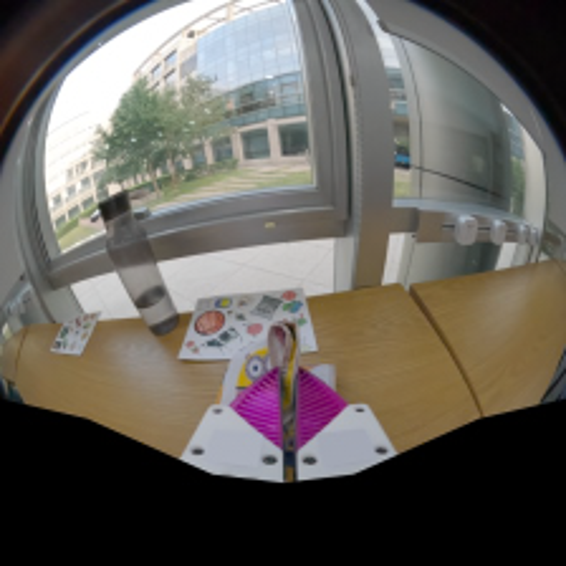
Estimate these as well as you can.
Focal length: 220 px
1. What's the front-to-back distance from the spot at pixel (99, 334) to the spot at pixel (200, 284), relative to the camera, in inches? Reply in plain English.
Depth-wise, the spot at pixel (200, 284) exceeds the spot at pixel (99, 334) by 18.4 inches.
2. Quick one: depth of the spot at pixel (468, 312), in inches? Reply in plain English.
The depth of the spot at pixel (468, 312) is 12.0 inches.
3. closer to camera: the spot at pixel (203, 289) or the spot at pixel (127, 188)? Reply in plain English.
Out of the spot at pixel (203, 289) and the spot at pixel (127, 188), closest to the camera is the spot at pixel (127, 188).
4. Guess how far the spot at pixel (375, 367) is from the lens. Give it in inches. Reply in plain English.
Judging by eye, the spot at pixel (375, 367) is 10.4 inches from the camera.
